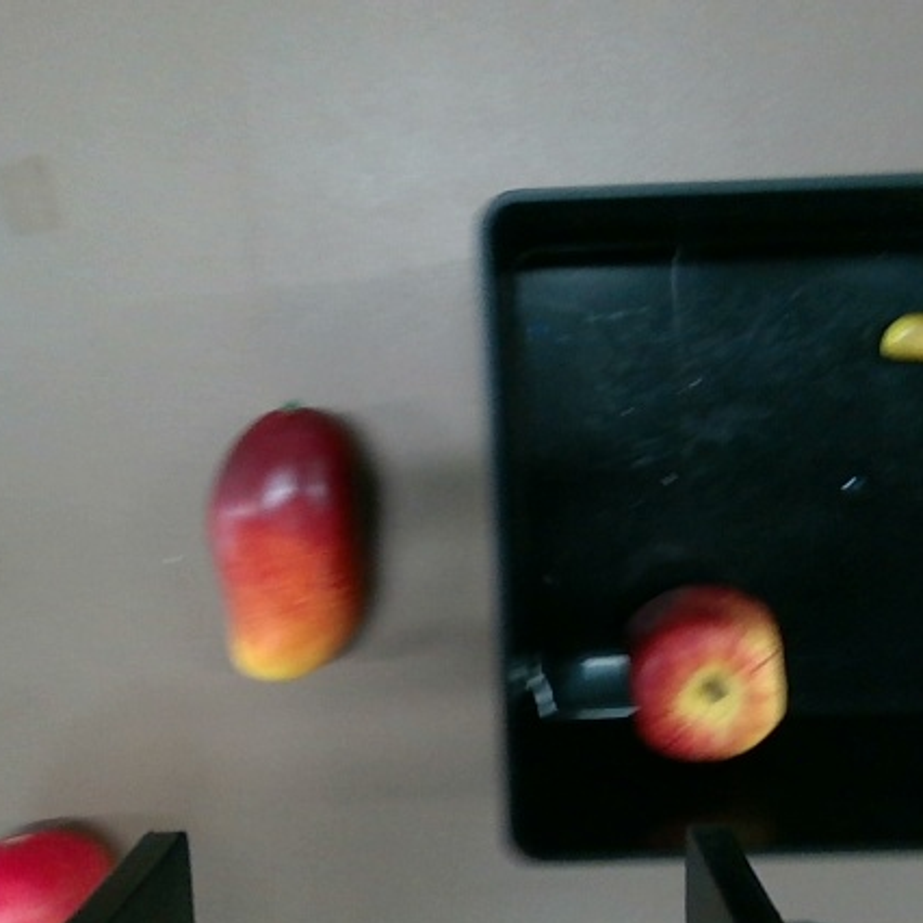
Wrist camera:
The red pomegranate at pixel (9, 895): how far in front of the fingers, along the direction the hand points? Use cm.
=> It's 20.8 centimetres.
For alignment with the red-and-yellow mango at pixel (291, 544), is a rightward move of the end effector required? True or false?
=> False.
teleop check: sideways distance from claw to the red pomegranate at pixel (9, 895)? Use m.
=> I'd say 0.214 metres to the left.
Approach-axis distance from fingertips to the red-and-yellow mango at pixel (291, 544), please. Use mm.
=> Something like 175 millimetres.
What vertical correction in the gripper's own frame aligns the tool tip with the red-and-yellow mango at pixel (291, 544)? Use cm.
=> You'd move 4.1 centimetres up.
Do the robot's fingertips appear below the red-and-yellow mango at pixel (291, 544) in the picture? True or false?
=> True.
